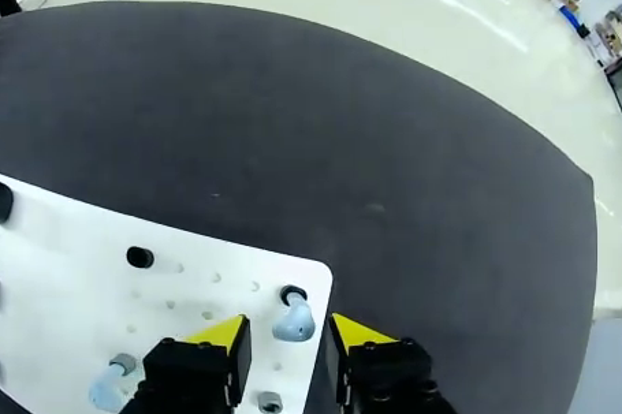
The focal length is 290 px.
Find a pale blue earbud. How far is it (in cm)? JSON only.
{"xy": [294, 327], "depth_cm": 11.1}
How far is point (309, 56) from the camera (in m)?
0.188
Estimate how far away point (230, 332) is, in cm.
9.6
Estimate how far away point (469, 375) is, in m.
0.161
